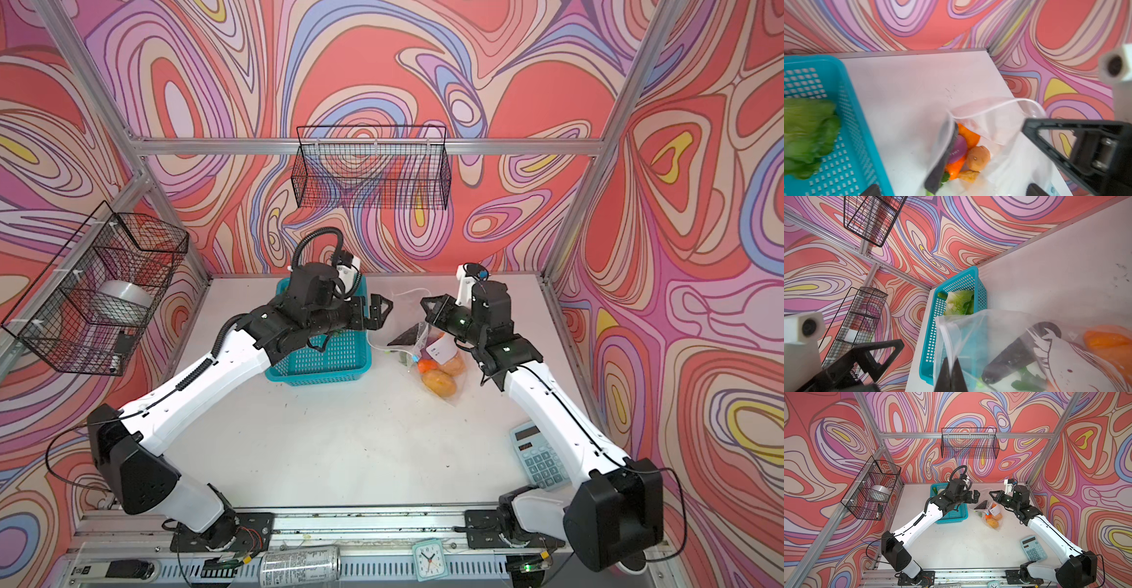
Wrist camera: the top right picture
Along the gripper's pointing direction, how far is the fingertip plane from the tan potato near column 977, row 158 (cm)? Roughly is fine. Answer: 22
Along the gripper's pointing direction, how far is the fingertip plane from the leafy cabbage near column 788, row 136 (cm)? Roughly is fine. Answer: 13
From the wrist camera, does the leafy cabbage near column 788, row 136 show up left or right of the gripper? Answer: left
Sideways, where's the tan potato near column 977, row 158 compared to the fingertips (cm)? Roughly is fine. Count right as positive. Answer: 6
